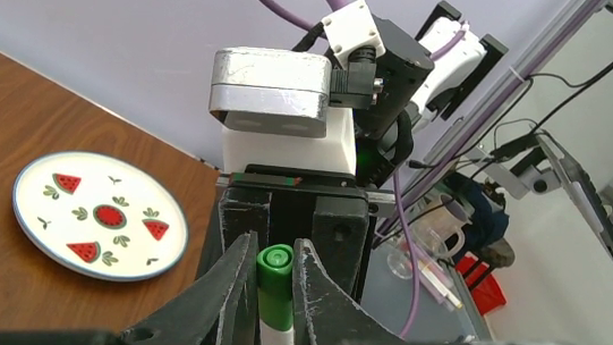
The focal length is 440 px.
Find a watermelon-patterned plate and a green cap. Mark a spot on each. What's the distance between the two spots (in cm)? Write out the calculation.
Watermelon-patterned plate: at (96, 215), depth ≈ 53.3 cm
Green cap: at (275, 258), depth ≈ 13.2 cm
Gap across the image ≈ 24.0 cm
Depth gap = 53.3 - 13.2 = 40.1 cm
Total distance = √(gap across the image² + depth gap²) = √(24.0² + 40.1²) = 46.7 cm
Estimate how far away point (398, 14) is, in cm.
71.0
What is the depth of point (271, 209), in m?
0.190
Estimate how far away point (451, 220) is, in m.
0.973
